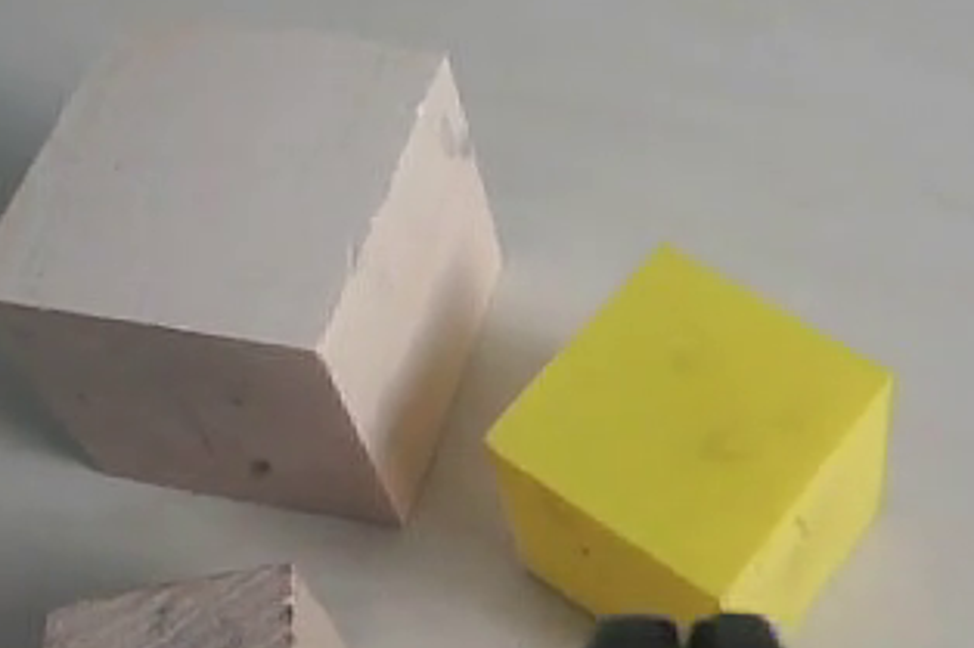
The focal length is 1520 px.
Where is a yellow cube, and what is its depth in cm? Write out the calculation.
Pixel: (687, 460)
Opposite edges: (601, 613), (775, 309)
Size in the image = sqrt((775 - 601)^2 + (613 - 309)^2) = 350 px
True size ≈ 7.6 cm
Distance from the camera = focal length * true size / size in the image = 1520 * 7.6 / 350 = 33.0 cm
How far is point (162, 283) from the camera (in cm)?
30.6
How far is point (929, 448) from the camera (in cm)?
36.6
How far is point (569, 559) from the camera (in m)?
0.327
